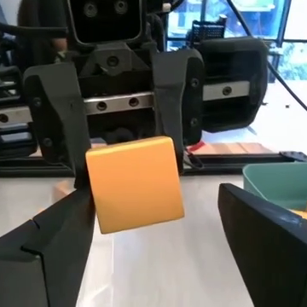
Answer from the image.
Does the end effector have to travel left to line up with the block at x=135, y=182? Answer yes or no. Yes
